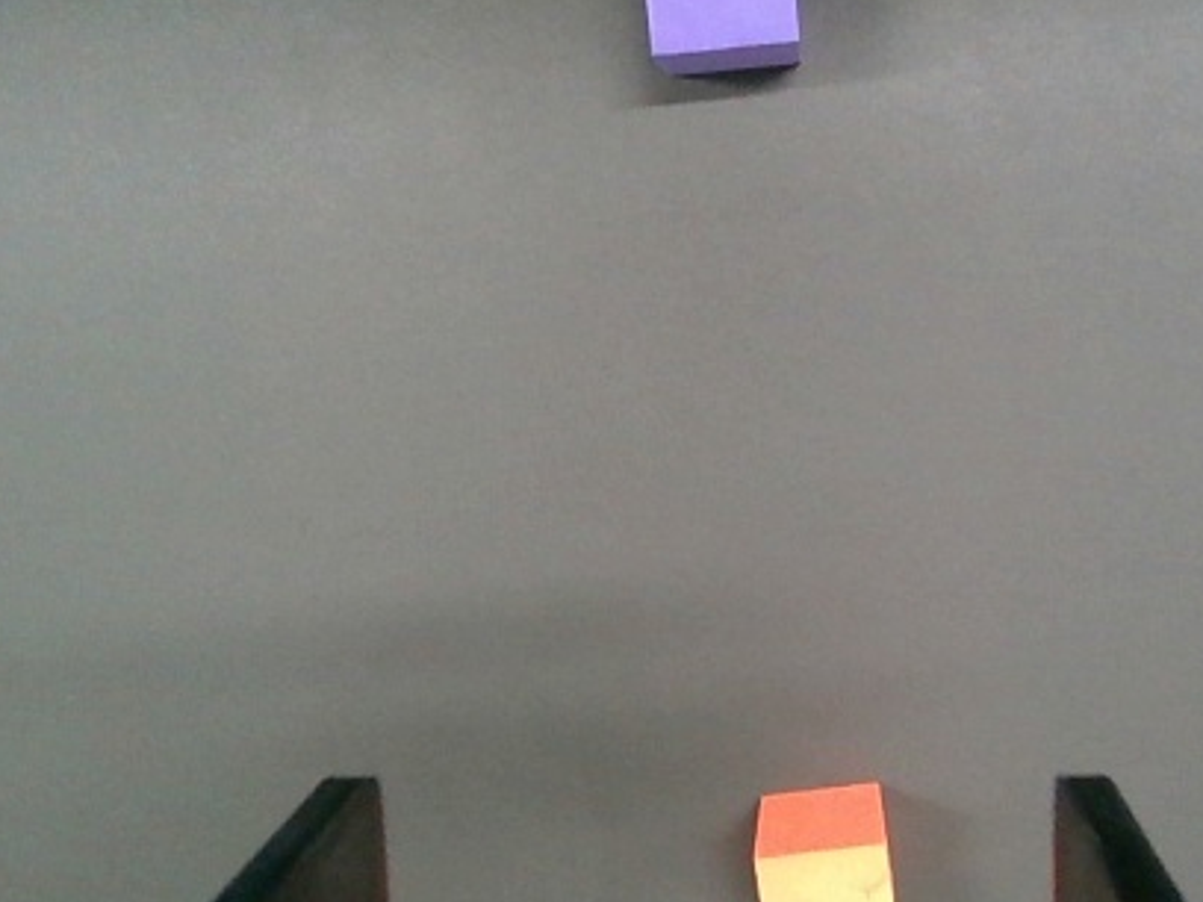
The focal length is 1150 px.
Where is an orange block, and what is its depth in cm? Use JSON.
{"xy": [827, 879], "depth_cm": 51.5}
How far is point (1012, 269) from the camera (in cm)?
52.6
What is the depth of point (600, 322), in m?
0.539
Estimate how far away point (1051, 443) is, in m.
0.538
